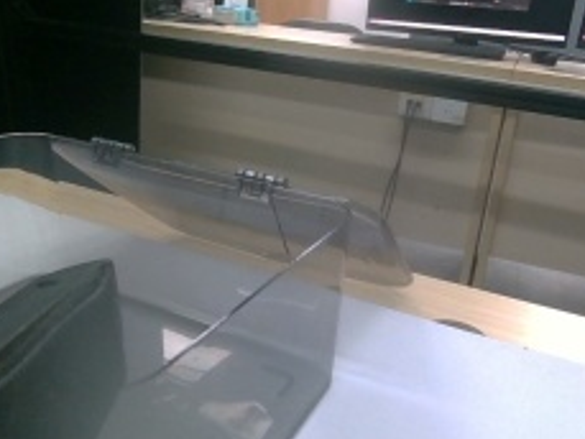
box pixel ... <187, 356>
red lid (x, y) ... not found
